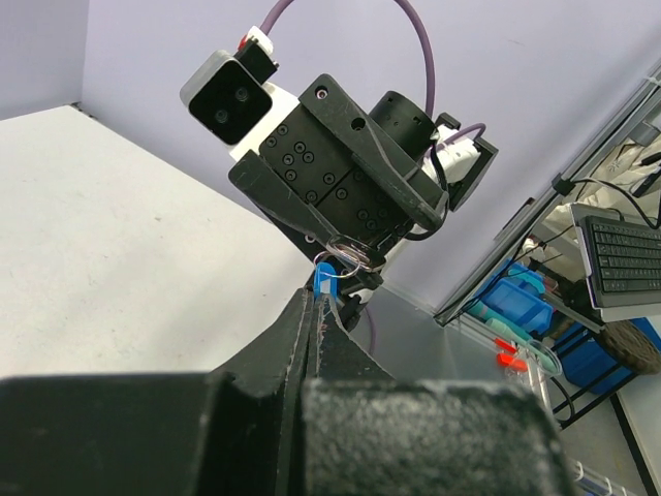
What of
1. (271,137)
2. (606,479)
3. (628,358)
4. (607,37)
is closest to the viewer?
(271,137)

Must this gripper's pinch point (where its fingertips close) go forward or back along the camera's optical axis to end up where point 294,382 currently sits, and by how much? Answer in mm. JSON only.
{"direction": "back", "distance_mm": 75}

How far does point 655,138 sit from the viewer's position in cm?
65.2

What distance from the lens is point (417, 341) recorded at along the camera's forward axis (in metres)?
0.873

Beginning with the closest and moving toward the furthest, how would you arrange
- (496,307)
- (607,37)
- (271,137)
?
(271,137) → (607,37) → (496,307)

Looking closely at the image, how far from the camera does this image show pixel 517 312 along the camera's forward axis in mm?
1108

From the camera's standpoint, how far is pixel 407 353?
0.827 m

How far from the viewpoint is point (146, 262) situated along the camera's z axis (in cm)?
70.3

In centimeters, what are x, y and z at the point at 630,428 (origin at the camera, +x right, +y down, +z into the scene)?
(174.4, 101.2, 231.6)

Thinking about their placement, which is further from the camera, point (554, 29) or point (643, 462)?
point (643, 462)

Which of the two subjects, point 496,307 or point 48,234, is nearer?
point 48,234

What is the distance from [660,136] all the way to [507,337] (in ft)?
1.843

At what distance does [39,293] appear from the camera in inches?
22.73

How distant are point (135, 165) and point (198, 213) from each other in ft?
0.604

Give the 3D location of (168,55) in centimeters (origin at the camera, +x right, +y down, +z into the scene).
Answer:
(-34.6, -42.8, 87.2)

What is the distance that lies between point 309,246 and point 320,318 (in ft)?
0.418

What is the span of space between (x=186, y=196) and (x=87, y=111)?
1.276 feet

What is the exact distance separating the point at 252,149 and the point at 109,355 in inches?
17.50

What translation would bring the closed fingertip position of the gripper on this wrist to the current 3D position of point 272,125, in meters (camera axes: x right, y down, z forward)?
(-0.031, -0.097, 0.107)

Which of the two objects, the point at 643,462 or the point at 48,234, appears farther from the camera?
the point at 643,462

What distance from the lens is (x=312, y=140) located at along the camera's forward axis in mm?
229

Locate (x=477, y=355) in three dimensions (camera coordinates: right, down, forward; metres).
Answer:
(0.341, 0.236, 0.925)

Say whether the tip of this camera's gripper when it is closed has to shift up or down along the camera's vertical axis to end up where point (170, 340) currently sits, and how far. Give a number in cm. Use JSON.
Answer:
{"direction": "down", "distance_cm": 11.6}

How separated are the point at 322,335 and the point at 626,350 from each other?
189.1cm

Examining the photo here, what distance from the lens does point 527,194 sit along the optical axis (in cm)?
78.8

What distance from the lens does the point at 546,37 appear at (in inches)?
25.87

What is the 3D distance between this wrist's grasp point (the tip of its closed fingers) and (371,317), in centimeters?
72.8
